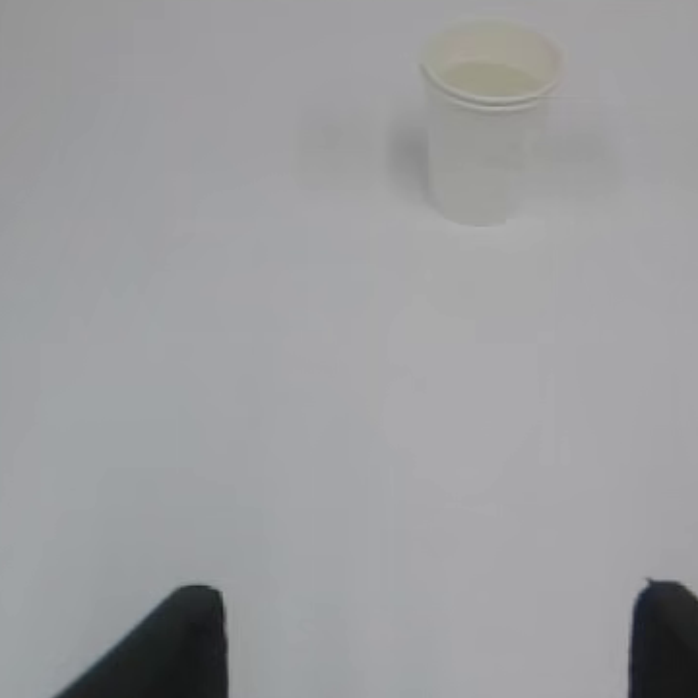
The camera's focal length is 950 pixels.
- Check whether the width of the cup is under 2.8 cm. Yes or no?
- No
